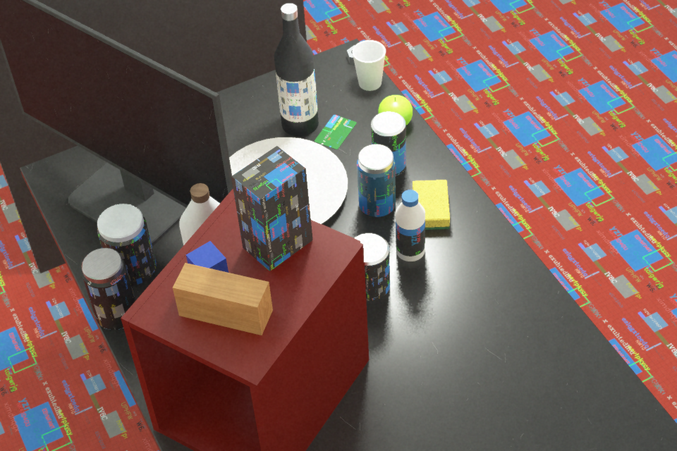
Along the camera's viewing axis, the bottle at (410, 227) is 7.5 ft out.
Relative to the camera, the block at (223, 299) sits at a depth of 6.0 ft.
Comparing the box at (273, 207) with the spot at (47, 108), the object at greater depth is the spot at (47, 108).
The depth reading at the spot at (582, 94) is 11.7 ft.
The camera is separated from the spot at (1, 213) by 11.1 ft.
